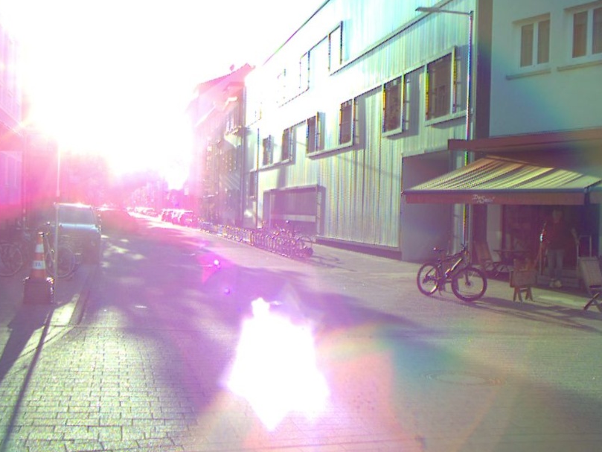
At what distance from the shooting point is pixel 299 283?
17674 mm

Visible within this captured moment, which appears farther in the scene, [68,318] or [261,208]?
[261,208]

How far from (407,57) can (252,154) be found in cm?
2967

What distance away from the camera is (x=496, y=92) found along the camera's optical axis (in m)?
21.4

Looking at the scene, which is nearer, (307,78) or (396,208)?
(396,208)

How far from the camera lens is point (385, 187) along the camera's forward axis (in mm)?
28973

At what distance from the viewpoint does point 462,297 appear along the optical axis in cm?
1577

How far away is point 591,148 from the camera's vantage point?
61.0 ft

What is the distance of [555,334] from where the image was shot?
11140 millimetres

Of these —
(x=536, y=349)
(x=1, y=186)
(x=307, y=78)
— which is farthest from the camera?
(x=307, y=78)

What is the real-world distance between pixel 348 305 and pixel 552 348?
4.55m

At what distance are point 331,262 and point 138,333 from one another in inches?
643

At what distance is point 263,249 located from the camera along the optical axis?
31683 millimetres

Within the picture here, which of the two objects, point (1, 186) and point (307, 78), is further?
point (307, 78)

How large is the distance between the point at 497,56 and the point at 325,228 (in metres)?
16.6

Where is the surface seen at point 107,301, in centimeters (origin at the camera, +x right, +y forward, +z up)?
(-330, 1225, -123)

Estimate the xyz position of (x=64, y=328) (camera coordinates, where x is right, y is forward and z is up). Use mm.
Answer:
(-3009, 9095, -1254)

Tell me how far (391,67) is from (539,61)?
8.59m

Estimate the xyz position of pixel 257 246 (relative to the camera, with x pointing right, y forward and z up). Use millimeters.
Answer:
(-1986, 33066, -906)

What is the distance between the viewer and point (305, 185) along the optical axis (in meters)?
41.3

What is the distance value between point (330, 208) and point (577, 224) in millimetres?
15034

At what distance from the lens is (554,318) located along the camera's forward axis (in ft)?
41.8

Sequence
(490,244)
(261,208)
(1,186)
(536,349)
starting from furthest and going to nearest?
1. (261,208)
2. (1,186)
3. (490,244)
4. (536,349)
